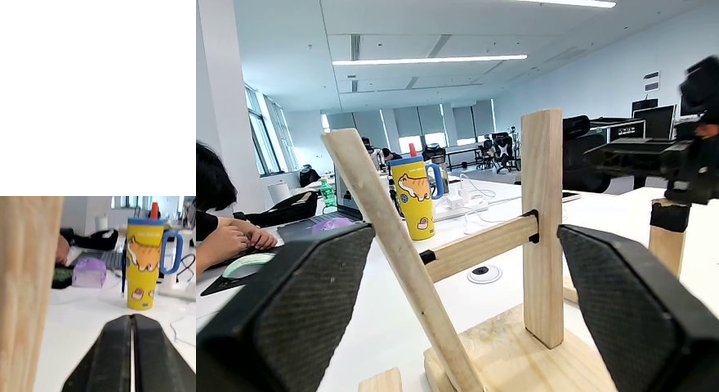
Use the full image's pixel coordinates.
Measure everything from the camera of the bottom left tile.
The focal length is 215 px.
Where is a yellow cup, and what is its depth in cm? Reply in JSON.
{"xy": [144, 270], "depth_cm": 49.6}
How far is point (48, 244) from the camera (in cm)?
9.0
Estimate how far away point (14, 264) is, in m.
0.08
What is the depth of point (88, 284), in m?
0.69
